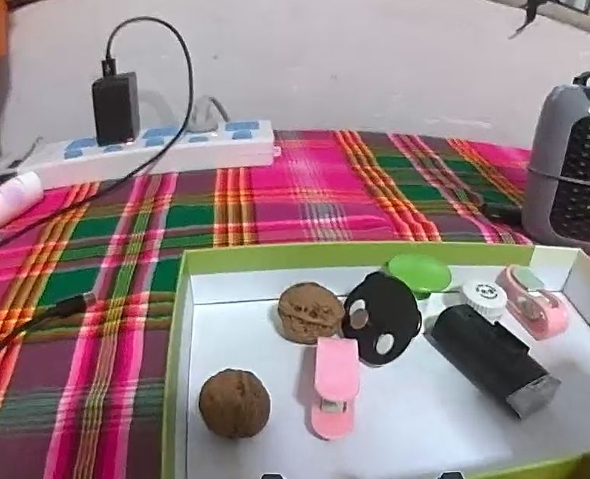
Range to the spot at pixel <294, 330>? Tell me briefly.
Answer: 8.7 in, roughly.
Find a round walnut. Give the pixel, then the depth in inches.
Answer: <235, 402>, 6.6 in
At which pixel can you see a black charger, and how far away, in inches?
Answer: <115, 106>, 16.4 in
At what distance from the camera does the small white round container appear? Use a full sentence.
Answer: The camera is 9.4 in from the small white round container.
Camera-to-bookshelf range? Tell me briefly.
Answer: I can't see the bookshelf here.
